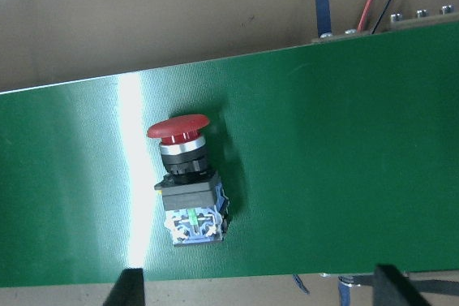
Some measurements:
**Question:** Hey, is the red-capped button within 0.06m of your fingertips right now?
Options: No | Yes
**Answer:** No

